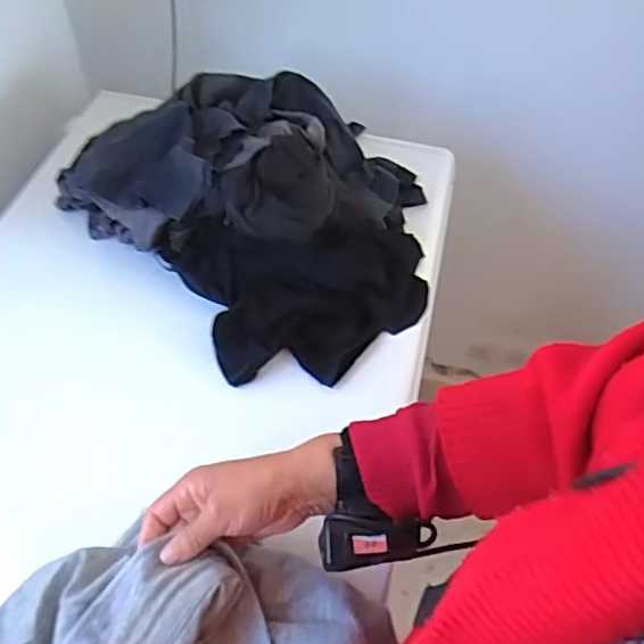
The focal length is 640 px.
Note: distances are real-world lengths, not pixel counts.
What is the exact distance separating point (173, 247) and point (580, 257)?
0.825 m

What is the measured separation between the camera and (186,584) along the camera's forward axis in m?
0.468

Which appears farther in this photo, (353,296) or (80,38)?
(80,38)

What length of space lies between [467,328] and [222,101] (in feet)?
2.565

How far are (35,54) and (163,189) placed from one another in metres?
0.670

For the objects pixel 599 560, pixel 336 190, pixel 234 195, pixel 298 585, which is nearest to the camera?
pixel 599 560

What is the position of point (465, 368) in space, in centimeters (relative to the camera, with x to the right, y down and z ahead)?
(31.9, 10.0, 150.1)

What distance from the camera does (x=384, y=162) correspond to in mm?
866

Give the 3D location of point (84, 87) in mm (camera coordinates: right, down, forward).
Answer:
(-465, -460, 1194)

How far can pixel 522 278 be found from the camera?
50.52 inches

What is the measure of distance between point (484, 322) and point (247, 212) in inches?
32.60

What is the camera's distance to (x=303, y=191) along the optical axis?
26.64 inches

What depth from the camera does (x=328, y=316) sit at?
2.272 ft

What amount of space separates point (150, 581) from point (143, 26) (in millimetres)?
950

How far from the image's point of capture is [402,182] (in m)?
0.849

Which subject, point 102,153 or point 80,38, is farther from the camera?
point 80,38

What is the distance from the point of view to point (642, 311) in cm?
132.7

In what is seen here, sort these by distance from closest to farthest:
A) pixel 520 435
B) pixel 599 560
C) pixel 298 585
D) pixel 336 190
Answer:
1. pixel 599 560
2. pixel 520 435
3. pixel 298 585
4. pixel 336 190

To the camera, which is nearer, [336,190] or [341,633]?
[341,633]

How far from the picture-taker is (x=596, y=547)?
234 mm

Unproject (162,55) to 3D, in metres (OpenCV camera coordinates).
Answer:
(-0.297, -0.494, 1.139)

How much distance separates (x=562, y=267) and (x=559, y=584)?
1.105m

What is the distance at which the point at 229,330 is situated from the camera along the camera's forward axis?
2.222 feet
